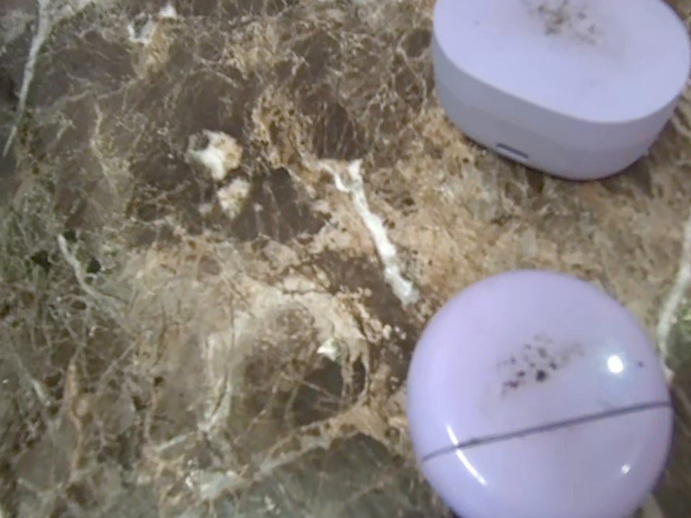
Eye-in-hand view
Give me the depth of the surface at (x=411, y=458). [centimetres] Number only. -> 10.6
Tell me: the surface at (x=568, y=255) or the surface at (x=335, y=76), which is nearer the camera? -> surface at (x=568, y=255)
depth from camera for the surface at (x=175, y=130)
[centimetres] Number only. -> 16.0
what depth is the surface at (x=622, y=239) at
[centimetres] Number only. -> 12.0
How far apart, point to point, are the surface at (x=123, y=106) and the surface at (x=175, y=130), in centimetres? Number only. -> 1.9
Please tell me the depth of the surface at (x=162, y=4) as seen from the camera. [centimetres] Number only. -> 18.5
